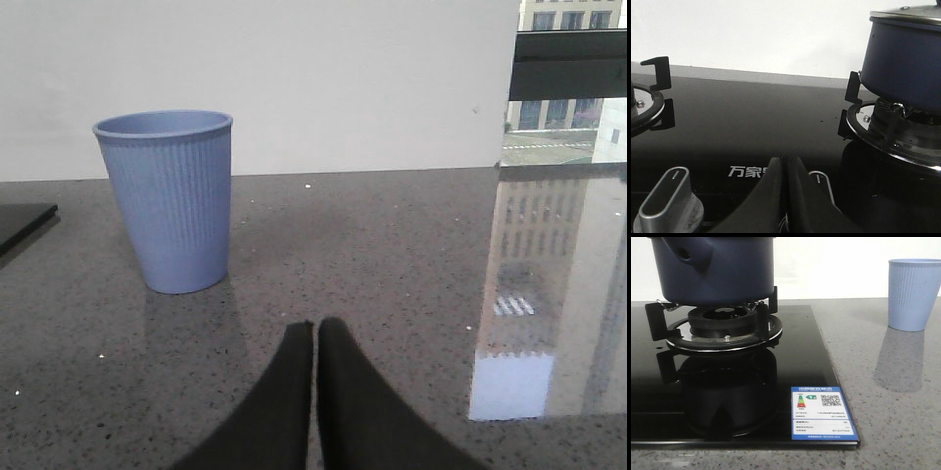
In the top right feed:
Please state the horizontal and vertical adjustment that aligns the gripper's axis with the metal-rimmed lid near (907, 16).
That's 121 millimetres right and 72 millimetres up.

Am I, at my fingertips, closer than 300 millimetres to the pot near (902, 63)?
yep

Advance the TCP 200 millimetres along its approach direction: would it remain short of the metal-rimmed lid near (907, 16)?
nope

